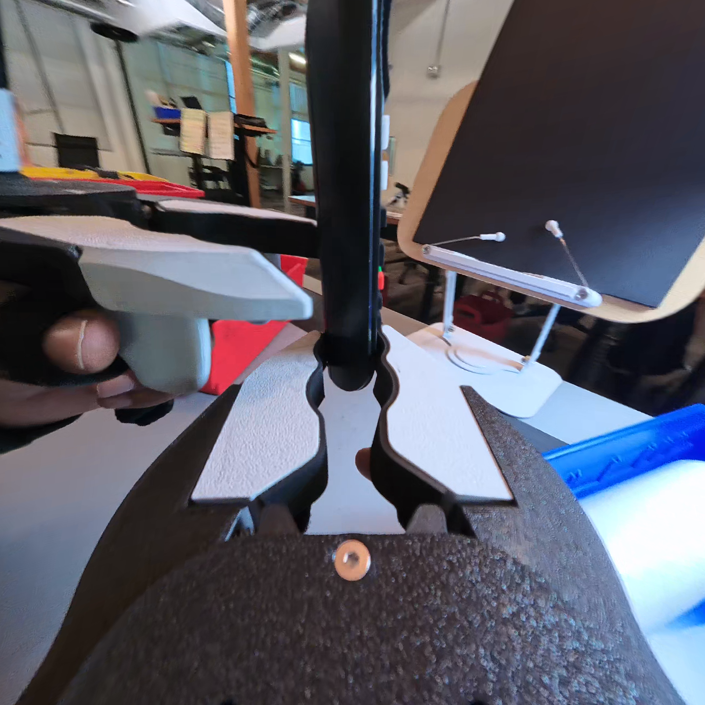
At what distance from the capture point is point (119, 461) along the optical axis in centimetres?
27.8

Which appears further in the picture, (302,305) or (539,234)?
(539,234)

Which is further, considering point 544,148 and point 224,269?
point 544,148

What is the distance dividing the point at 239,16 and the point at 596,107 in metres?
4.90

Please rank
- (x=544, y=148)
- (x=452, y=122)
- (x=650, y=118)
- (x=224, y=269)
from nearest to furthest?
(x=224, y=269)
(x=650, y=118)
(x=544, y=148)
(x=452, y=122)

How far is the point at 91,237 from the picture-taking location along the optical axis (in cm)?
7.9

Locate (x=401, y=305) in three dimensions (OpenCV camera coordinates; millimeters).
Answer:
(415, -400, 2506)

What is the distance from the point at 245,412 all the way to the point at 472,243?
1.270 ft

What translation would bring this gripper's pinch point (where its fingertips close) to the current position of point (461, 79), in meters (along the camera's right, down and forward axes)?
(1.376, -3.441, 3.594)

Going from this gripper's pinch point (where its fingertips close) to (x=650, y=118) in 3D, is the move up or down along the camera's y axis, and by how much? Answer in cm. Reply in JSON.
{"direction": "up", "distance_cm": 21.9}

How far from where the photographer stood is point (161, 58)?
189.18 inches

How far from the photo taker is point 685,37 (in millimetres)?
275

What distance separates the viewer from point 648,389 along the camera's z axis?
1664 mm

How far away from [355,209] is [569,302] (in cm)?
33.6

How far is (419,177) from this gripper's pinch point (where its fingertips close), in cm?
39.9

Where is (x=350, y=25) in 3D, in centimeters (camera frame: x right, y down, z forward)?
(0.0, -7.4, 6.7)

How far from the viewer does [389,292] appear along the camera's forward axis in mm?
2731

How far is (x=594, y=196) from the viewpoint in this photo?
1.020ft

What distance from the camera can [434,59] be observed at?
3.87 metres

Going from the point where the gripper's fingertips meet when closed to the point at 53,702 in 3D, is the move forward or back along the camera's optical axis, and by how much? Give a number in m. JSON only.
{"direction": "back", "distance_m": 0.105}

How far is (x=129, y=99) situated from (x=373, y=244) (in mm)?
5479

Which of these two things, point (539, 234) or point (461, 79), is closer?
point (539, 234)

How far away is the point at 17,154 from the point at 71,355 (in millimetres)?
120

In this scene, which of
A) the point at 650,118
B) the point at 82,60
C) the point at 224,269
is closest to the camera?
the point at 224,269

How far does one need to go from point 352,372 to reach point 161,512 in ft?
0.23

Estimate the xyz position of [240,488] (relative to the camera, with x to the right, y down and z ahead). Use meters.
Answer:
(-0.024, 0.030, 0.065)

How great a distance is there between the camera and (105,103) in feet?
16.04
